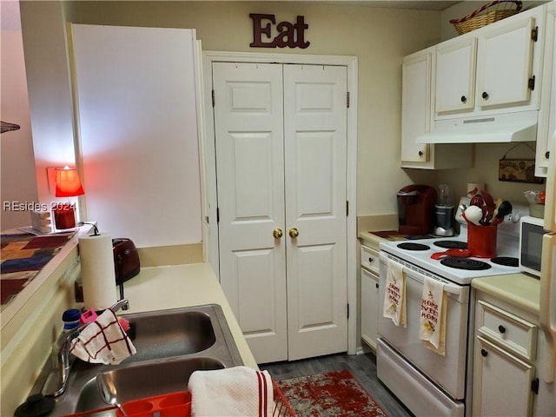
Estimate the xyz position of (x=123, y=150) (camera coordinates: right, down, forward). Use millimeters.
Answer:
(-774, -290, 2195)

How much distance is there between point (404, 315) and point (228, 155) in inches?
59.3

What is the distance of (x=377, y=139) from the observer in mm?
3209

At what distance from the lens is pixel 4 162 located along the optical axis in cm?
182

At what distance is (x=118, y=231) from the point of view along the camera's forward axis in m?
2.25

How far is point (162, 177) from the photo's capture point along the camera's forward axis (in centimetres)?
226

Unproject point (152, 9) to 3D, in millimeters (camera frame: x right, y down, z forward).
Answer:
(-771, -1225, 2686)

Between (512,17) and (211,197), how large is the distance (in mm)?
1985

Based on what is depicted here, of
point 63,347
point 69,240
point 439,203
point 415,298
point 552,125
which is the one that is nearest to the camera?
point 63,347

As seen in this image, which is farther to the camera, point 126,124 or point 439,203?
point 439,203

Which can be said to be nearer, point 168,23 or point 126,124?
point 126,124

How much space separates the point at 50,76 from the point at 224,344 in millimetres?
1491

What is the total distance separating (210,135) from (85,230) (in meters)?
1.17

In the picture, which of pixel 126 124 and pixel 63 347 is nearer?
pixel 63 347

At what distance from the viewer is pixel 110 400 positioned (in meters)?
1.24

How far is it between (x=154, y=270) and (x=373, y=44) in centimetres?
216

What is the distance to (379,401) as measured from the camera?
2.72 m

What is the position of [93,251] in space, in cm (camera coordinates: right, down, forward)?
(-67, 16, 159)

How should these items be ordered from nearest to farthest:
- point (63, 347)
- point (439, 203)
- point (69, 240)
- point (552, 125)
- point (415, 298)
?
point (63, 347), point (69, 240), point (552, 125), point (415, 298), point (439, 203)

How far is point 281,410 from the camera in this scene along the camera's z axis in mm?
1008

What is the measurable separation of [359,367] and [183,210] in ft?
5.87

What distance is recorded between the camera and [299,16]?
2938 millimetres

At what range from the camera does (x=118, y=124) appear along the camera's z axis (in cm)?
217
